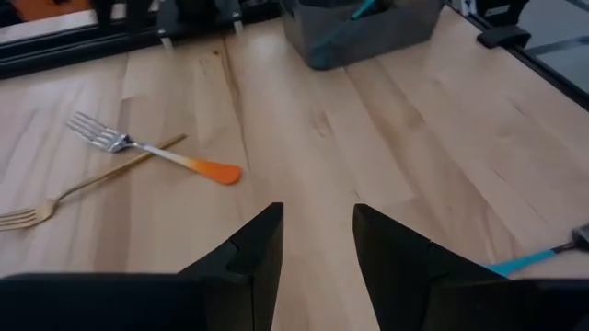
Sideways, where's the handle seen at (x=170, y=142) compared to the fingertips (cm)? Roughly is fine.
14 to the left
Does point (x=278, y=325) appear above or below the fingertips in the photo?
below
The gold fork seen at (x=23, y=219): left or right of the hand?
left
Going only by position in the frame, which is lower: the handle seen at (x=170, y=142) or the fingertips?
the fingertips
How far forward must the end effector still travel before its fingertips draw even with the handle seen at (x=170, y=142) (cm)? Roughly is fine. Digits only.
21
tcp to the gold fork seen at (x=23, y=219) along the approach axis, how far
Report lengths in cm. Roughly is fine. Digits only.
14
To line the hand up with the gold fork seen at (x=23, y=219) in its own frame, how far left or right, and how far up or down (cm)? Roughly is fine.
26 to the left, then 8 down
